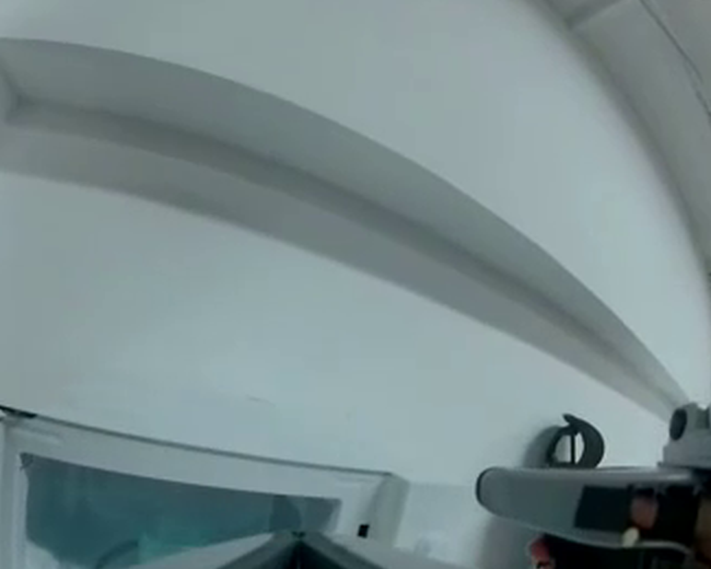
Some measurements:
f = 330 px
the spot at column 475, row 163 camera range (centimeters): 65.1
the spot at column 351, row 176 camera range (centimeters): 63.8
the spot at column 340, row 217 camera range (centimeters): 66.5
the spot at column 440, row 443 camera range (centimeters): 68.0
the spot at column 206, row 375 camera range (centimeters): 47.6
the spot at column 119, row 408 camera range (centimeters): 39.6
